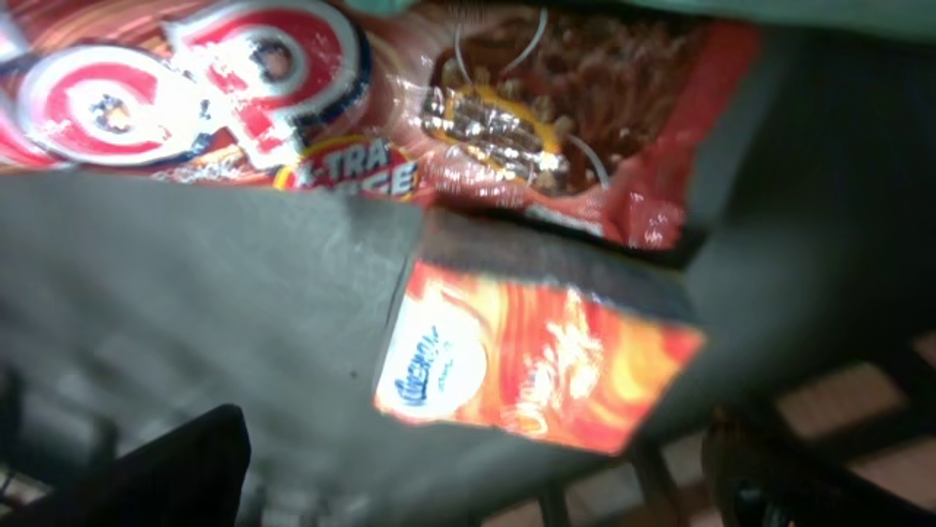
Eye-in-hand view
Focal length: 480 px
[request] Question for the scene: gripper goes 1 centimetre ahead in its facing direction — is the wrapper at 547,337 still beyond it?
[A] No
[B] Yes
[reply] B
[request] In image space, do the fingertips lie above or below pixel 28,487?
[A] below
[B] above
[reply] B
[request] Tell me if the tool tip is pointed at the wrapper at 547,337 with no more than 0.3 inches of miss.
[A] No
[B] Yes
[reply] A
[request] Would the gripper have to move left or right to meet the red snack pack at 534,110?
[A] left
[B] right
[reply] B
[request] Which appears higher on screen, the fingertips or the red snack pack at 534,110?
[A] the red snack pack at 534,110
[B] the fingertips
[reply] A
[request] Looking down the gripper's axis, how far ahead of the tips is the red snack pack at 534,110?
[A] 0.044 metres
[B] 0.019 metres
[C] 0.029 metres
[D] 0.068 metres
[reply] C
